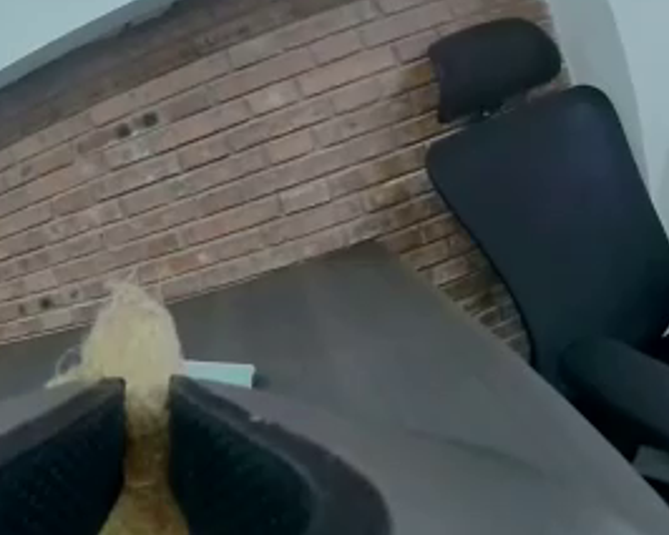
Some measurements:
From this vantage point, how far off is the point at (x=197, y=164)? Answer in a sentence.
In this image, the depth of the point at (x=197, y=164) is roughly 0.792 metres.
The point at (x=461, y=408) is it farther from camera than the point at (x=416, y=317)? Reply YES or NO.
NO
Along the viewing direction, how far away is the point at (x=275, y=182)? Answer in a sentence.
The distance from the camera to the point at (x=275, y=182) is 0.848 metres.
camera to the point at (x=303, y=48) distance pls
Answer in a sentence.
The point at (x=303, y=48) is at a depth of 0.773 metres.
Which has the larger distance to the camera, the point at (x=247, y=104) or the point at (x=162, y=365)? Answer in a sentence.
Of the point at (x=247, y=104) and the point at (x=162, y=365), the one with the larger depth is the point at (x=247, y=104).
